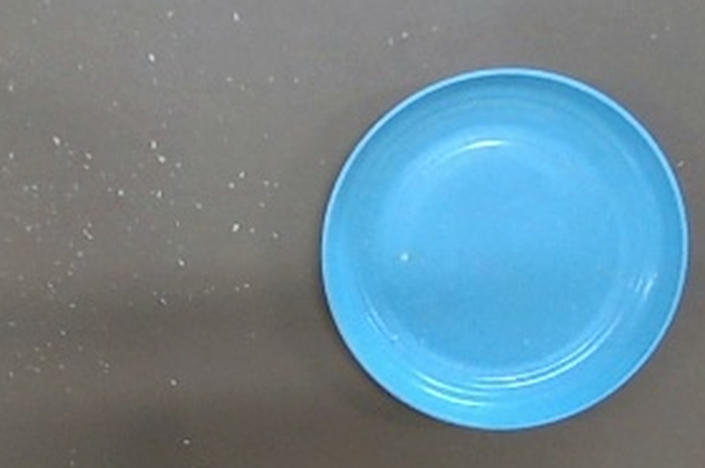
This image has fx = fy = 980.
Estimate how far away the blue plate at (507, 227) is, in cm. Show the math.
Actual size ≈ 19.7 cm
Edges: (323, 249), (686, 249)
Size in pixels = 686 - 323 = 363 px
Distance from the camera = focal length * actual size / size in pixels = 980 * 19.7 / 363 = 53.2 cm
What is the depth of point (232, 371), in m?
0.558
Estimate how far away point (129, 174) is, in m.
0.546
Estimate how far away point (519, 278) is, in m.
0.543
